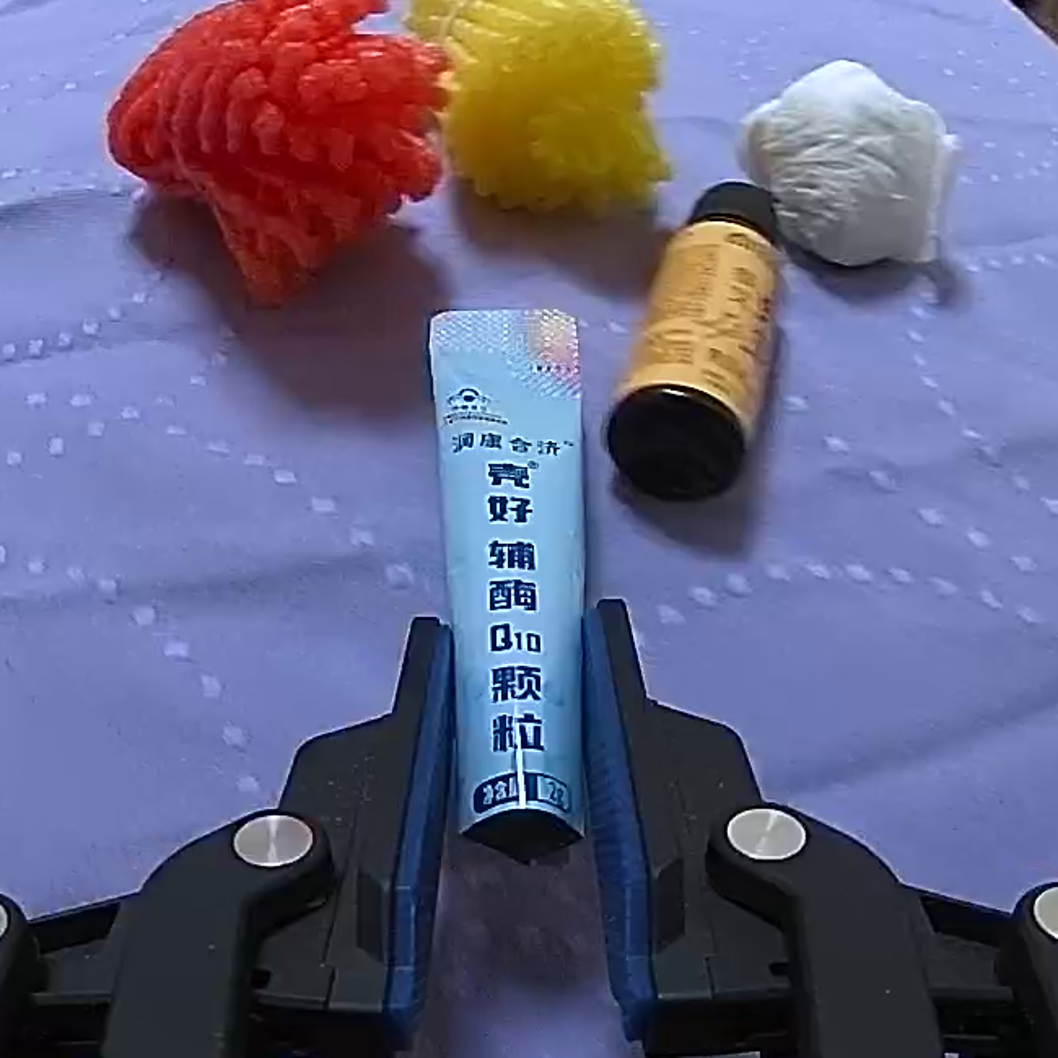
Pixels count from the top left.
Query: For a time-of-flight sensor at the lens, would the white paper wad or the light blue sachet at pixel <511, 546> return its echo earlier? Answer the white paper wad or the light blue sachet at pixel <511, 546>.
Result: the light blue sachet
Query: If this photo were rotated 180 degrees, would the light blue sachet at pixel <511, 546> end up to the left or right of the white paper wad?
Result: right
Query: Gust hitting the amber bottle at pixel <694, 350> on its outward-facing side: would it move left or right in the photo?
Result: left
Query: If the camera had to face away from the white paper wad, which way would it rotate, right or left?
Result: left
Query: If the amber bottle at pixel <694, 350> and the light blue sachet at pixel <511, 546> traded places in a tray, with the light blue sachet at pixel <511, 546> moving to where the amber bottle at pixel <694, 350> is, which way in the image would the light blue sachet at pixel <511, 546> move, right or left?
Result: right
Query: Taking the top-left corner as the origin, which would have the minimum y pixel coordinate, the white paper wad or the amber bottle at pixel <694, 350>?
Result: the white paper wad
